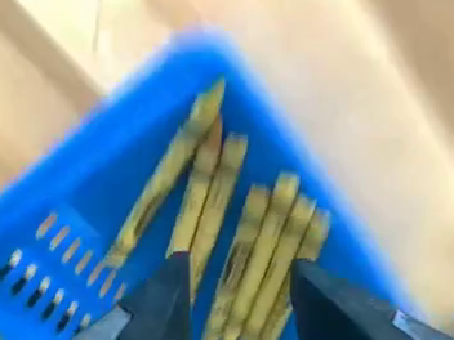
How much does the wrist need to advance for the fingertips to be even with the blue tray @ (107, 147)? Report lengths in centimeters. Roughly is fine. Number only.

5

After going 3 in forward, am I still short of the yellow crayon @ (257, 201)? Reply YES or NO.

NO

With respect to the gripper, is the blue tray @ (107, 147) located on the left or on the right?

left

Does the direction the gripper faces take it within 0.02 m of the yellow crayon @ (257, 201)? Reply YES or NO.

YES

